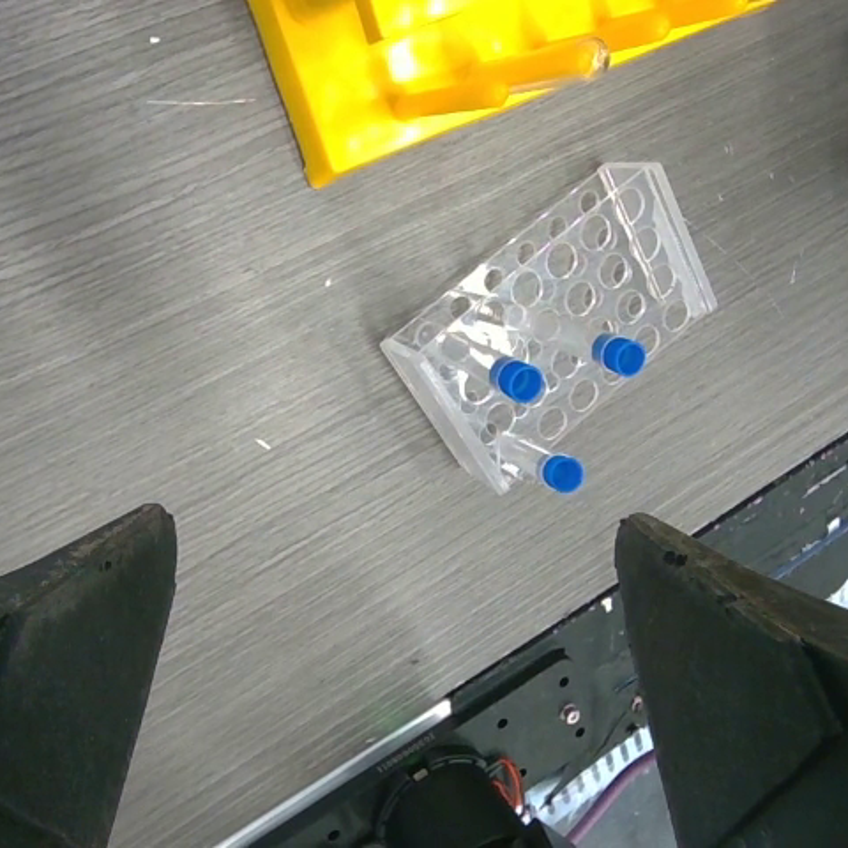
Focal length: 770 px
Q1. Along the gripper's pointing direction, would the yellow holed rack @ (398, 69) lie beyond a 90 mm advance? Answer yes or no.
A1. Yes

